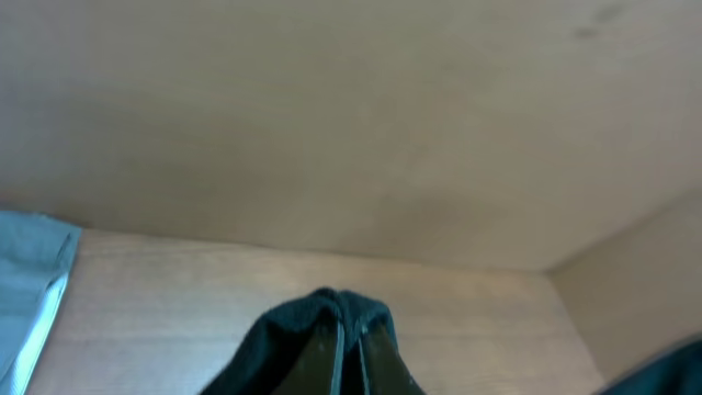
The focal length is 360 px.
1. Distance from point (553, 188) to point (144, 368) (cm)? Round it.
72
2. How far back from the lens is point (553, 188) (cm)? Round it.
65
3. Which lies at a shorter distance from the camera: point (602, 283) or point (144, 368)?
point (144, 368)
